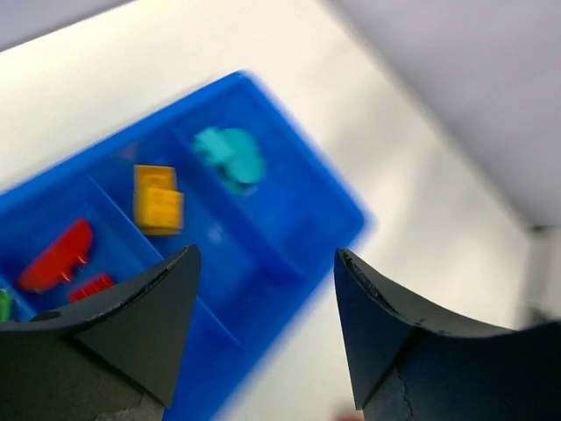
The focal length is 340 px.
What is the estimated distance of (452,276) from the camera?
0.543m

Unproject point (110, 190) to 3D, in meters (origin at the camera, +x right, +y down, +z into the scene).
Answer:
(-0.164, -0.021, 0.330)

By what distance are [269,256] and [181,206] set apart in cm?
10.7

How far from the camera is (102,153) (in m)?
0.264

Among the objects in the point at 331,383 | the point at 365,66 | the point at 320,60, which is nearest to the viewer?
the point at 331,383

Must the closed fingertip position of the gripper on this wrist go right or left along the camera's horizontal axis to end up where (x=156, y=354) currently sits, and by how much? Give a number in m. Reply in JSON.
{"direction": "left", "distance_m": 0.030}

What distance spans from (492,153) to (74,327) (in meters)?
0.712

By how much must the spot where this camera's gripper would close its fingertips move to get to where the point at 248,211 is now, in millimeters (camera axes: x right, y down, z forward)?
(-30, -19, 249)

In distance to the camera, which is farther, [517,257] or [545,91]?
[517,257]

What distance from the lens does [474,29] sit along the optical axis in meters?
0.512

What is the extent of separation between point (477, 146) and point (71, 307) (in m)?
0.696

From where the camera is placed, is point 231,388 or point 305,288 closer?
point 231,388

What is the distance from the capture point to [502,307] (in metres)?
0.580

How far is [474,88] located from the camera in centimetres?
56.4

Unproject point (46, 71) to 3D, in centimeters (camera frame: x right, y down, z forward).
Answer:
(-23.8, -14.4, 34.7)

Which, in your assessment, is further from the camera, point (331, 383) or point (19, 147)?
point (331, 383)

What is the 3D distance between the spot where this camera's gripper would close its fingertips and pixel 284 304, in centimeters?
15.9

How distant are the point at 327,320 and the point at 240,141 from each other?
0.756ft

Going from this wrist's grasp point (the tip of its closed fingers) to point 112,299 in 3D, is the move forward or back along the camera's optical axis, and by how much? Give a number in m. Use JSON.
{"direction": "back", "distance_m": 0.063}

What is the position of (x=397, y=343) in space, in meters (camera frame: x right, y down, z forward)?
(0.025, 0.027, 0.071)

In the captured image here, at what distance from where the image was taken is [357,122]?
0.559 metres

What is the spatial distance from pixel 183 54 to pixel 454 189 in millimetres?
513

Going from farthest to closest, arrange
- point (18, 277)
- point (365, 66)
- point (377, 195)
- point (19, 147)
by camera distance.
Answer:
point (365, 66)
point (377, 195)
point (19, 147)
point (18, 277)

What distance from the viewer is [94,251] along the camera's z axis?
1.001 ft

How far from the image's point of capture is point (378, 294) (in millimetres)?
93

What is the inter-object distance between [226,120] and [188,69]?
4.37 inches

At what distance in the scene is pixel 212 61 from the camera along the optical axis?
45.7 centimetres
